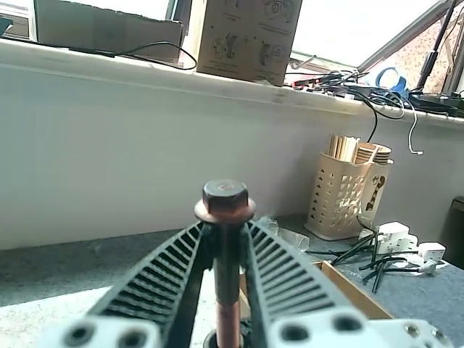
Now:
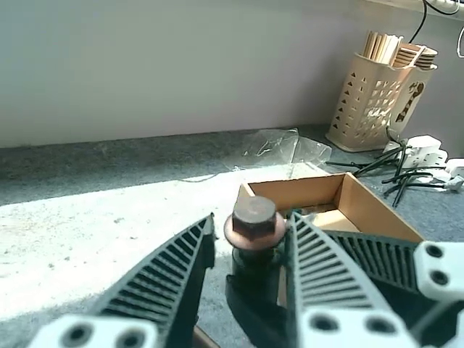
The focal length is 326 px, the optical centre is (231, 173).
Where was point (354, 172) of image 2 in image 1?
[334, 260]
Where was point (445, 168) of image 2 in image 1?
[418, 252]
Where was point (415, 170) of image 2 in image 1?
[390, 256]
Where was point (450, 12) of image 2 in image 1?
[397, 117]
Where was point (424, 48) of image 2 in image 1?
[379, 147]
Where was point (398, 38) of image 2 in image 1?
[356, 140]
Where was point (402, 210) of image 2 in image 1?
[381, 296]
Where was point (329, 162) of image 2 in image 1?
[308, 251]
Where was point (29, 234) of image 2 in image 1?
[24, 335]
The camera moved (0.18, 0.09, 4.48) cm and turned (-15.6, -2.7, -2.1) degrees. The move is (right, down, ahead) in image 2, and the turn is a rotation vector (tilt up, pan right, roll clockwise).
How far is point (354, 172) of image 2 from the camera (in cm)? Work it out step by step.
Match in image 1: (334, 260)
Lens distortion: small
With the camera's turn undone = (334, 260) rotated by (15.6, 2.7, 2.1) degrees = (346, 174)
Shift in x = 346 - 354 = -8 px, too small to triangulate
Depth ≈ 51.8 cm
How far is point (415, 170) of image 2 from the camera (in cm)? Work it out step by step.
Match in image 1: (390, 256)
Lens distortion: small
With the camera's turn undone = (390, 256) rotated by (15.6, 2.7, 2.1) degrees = (402, 172)
Shift in x = 402 - 415 = -13 px
Pixels from centre = 402 - 231 = 171 px
Depth = (focal length × move right - pixels from centre × move ahead) / shift = (326 × 0.18 - 171 × 4.48) / (-13) = (58.68 - 766.08) / (-13) = -707.4 / (-13) = 54.4 cm
